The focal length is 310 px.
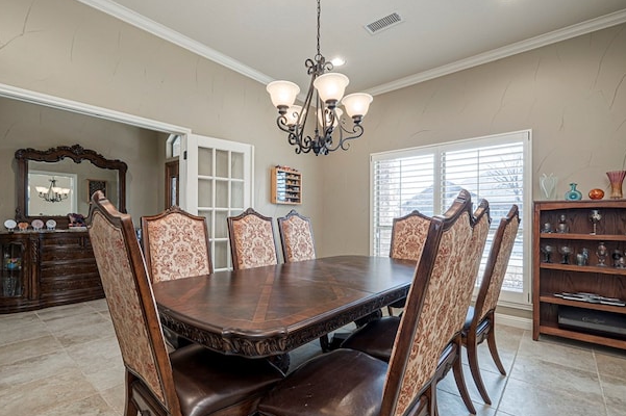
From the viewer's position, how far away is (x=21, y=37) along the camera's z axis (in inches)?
86.8

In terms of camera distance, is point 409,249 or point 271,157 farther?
point 271,157

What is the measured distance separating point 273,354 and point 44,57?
2826 mm

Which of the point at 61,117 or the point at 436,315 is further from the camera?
the point at 61,117

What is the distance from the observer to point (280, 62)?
359 centimetres

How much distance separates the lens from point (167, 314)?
123 centimetres

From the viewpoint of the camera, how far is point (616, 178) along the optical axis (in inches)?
105

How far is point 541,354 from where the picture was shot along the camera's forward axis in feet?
8.48

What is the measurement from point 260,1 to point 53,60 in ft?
5.54

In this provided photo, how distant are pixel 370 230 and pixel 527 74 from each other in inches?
97.0

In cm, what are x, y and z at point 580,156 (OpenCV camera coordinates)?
(252, -48, 296)

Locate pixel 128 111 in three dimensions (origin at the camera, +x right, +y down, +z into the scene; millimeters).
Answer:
(-1661, -865, 2734)

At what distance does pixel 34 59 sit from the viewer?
7.41 feet

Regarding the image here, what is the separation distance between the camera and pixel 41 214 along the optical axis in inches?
169

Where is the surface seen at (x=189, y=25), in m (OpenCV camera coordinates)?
(-1.18, -1.73, 2.90)

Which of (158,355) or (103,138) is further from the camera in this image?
(103,138)

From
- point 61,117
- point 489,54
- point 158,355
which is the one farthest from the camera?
point 61,117

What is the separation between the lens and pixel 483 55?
345 cm

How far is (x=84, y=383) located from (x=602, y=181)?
178 inches

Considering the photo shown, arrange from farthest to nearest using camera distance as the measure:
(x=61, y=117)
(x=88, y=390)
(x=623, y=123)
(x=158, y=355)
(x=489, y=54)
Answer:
1. (x=61, y=117)
2. (x=489, y=54)
3. (x=623, y=123)
4. (x=88, y=390)
5. (x=158, y=355)

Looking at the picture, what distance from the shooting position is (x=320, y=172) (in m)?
4.89

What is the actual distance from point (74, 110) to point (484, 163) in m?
3.98

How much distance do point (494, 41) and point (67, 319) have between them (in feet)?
18.0
